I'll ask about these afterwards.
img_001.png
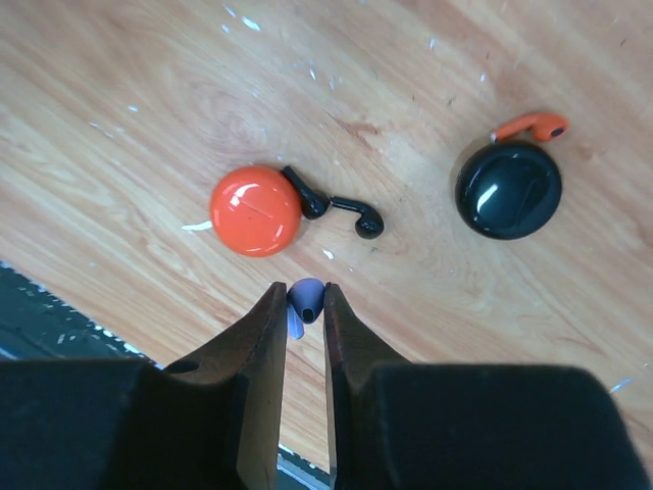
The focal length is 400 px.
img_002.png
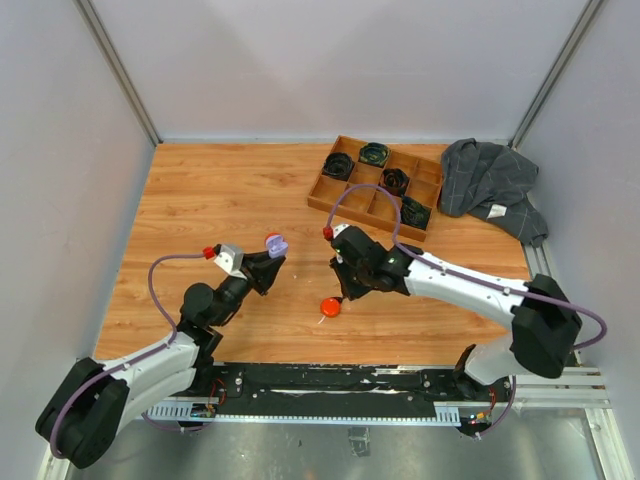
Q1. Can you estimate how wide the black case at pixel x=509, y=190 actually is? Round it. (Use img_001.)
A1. 5 cm

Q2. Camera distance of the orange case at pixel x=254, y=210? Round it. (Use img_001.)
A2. 20 cm

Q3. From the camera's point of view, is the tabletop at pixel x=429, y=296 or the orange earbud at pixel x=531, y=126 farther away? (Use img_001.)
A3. The tabletop

